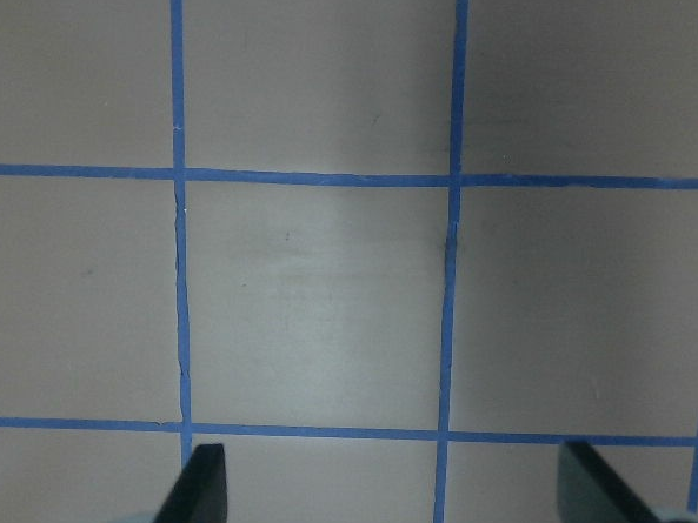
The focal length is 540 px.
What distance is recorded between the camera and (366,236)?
1.586 feet

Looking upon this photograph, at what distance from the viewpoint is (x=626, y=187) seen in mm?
472

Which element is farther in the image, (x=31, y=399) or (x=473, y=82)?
(x=31, y=399)

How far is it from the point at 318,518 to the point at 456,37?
459mm

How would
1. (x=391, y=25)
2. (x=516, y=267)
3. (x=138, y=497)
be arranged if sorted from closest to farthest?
(x=391, y=25) → (x=516, y=267) → (x=138, y=497)

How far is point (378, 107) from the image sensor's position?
46.5 cm

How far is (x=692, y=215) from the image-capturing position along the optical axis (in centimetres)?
47.5

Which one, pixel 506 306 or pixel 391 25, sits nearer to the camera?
pixel 391 25

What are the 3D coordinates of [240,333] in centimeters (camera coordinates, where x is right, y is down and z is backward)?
(-9.9, 6.6, -50.0)

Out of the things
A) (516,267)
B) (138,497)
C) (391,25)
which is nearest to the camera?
(391,25)

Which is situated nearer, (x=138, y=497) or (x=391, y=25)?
(x=391, y=25)

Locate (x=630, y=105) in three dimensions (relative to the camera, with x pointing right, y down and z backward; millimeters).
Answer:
(239, -133, -461)

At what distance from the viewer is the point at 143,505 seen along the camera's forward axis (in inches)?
20.83

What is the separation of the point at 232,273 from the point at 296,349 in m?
0.09

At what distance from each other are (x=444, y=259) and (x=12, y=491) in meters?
0.47

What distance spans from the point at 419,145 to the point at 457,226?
78mm

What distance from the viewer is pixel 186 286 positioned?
1.620 ft

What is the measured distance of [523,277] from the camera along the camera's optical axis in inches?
19.15

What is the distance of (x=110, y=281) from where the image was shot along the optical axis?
494 mm

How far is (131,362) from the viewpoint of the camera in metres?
0.51

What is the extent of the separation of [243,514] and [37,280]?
0.29m

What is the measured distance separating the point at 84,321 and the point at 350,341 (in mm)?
245

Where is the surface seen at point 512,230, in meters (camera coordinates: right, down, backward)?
(0.144, -0.027, -0.480)
